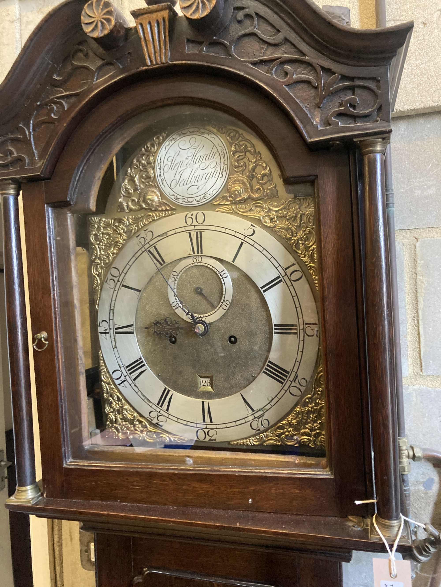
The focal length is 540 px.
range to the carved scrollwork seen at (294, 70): 70.8 centimeters
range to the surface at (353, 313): 71.8 centimeters
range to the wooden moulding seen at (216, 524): 72.6 centimeters
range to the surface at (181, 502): 76.6 centimeters
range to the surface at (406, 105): 94.5 centimeters
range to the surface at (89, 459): 81.2 centimeters
